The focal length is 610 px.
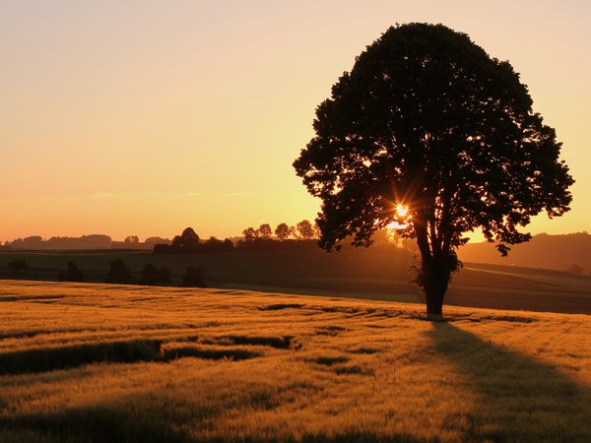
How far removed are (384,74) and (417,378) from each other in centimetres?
2621

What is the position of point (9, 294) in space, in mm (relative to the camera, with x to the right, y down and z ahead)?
(-19725, 5059, 42281)

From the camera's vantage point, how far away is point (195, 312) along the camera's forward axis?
34812 mm

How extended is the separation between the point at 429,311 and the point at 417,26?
18.9 m

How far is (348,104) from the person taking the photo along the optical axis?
37812mm

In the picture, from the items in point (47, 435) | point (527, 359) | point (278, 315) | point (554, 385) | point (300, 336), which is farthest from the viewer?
point (278, 315)

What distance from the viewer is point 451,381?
14.3 metres

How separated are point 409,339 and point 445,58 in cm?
1949

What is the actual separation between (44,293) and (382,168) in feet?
83.5

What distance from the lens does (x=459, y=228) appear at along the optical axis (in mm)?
40312

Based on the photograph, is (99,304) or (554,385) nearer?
(554,385)

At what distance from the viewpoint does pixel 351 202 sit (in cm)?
3934

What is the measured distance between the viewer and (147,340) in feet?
62.7

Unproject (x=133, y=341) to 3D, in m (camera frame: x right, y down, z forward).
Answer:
(-4.94, 3.65, 18.72)

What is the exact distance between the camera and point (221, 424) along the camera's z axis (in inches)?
366

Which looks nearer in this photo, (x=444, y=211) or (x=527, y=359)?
(x=527, y=359)

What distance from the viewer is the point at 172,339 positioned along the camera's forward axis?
1998 cm

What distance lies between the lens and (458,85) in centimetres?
3591

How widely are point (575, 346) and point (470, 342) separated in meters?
4.49

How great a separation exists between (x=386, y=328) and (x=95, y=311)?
1491 centimetres

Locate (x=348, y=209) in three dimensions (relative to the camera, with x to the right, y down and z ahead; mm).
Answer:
(3394, -793, 39500)

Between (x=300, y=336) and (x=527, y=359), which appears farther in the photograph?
(x=300, y=336)

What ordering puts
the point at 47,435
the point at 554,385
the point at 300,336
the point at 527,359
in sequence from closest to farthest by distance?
the point at 47,435
the point at 554,385
the point at 527,359
the point at 300,336
